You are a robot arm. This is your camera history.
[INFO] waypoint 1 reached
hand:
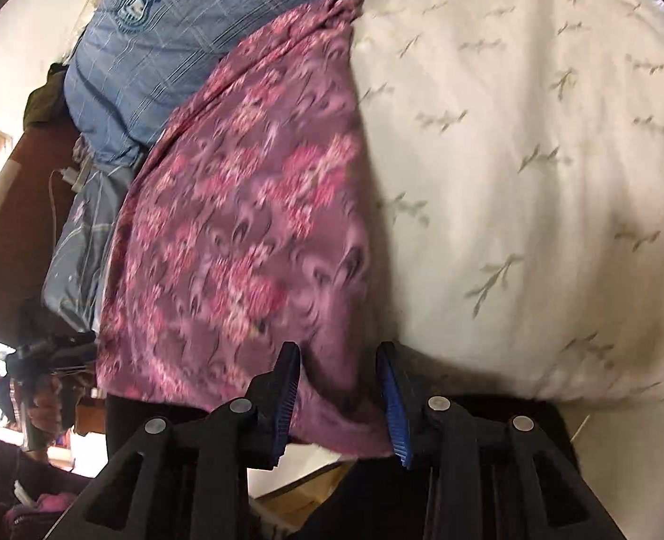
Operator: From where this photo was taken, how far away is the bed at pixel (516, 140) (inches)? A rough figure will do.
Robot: Approx. 4 inches.
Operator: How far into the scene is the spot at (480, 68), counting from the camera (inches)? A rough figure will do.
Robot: Approx. 5 inches.
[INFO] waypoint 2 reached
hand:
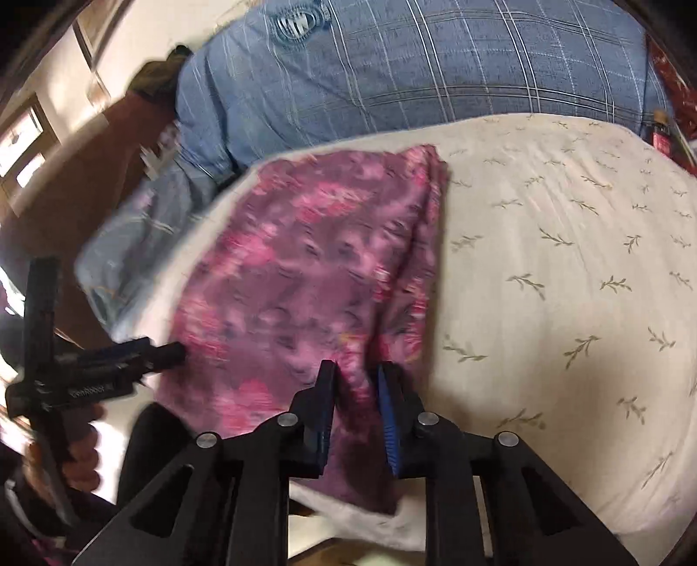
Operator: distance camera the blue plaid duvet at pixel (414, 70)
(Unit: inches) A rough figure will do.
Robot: Approx. 12 inches.
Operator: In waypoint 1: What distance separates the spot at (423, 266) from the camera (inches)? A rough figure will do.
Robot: Approx. 4 inches.
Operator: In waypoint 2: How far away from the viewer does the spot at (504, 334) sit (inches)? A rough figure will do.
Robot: Approx. 5 inches.
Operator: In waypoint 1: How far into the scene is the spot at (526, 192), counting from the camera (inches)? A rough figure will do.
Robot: Approx. 4 inches.
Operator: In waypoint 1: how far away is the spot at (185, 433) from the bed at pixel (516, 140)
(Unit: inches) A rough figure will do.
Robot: Approx. 7 inches.
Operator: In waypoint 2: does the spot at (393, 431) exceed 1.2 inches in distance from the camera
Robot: Yes.
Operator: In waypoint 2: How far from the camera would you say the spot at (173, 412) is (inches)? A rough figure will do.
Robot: Approx. 6 inches.
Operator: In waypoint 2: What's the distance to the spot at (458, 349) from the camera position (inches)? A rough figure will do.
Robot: Approx. 5 inches.
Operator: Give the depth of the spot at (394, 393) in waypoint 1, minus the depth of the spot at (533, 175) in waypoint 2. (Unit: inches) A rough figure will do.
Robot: -4 inches.
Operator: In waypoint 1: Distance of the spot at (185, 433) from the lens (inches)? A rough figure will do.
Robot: Approx. 3 inches.
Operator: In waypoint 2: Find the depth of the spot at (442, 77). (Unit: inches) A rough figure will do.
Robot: Approx. 12 inches.
